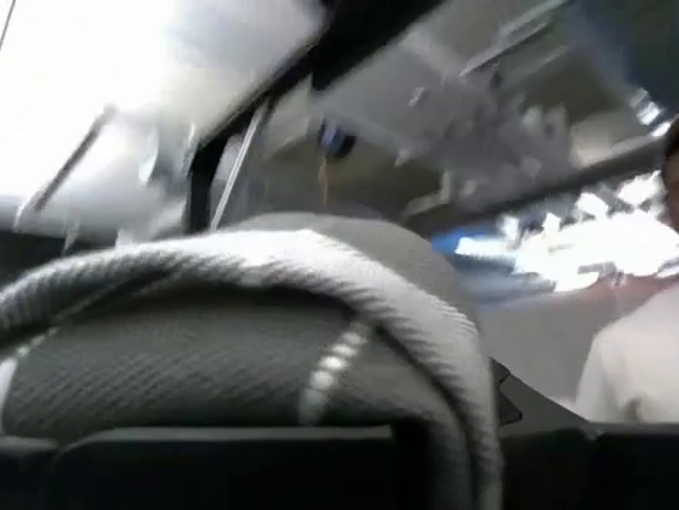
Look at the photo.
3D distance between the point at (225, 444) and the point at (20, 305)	45mm.
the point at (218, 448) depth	35mm.
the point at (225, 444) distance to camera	35mm.
